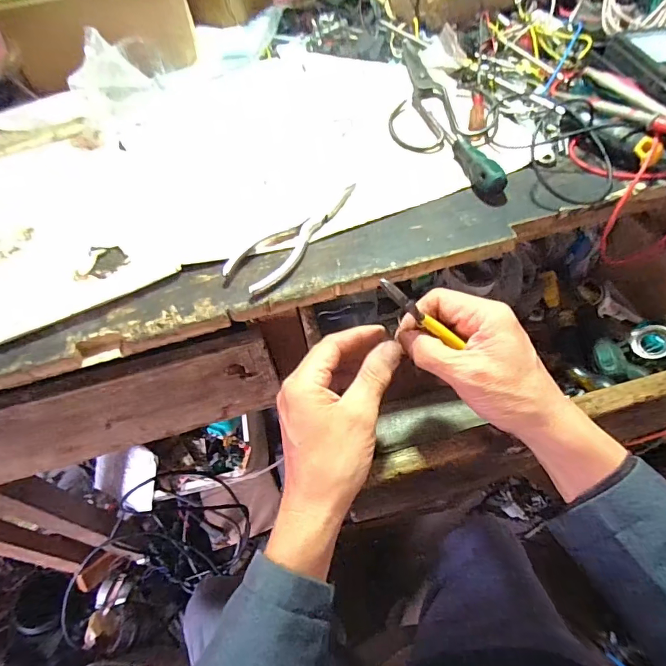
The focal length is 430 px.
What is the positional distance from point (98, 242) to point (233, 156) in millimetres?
162

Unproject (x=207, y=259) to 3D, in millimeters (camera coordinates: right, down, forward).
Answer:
(-107, -63, 366)

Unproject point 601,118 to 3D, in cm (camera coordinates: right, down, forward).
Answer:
(25.5, -20.3, 40.6)

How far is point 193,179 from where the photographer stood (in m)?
0.433

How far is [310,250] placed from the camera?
365 millimetres

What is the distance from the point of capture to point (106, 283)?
356 millimetres

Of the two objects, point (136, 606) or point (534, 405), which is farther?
point (136, 606)

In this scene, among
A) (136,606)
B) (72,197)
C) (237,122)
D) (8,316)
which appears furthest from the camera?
(136,606)

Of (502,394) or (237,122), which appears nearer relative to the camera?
(502,394)

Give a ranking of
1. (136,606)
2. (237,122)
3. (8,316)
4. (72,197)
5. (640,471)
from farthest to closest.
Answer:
(136,606) > (237,122) > (72,197) > (8,316) > (640,471)

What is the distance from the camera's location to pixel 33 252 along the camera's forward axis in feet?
1.277

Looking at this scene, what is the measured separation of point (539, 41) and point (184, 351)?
529 mm

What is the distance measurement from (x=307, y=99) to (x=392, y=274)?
272 millimetres

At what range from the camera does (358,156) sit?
439 mm

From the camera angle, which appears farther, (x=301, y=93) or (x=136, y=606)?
(x=136, y=606)

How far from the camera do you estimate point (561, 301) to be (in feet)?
1.730

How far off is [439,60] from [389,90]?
2.98 inches

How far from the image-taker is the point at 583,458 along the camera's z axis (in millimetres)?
287

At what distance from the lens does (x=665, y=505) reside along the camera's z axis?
273mm

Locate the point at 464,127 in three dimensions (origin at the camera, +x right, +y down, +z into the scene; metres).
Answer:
(0.135, -0.210, 0.440)

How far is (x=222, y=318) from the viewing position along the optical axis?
0.337 m

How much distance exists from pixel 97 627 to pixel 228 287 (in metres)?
0.834

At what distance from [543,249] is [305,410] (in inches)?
16.10
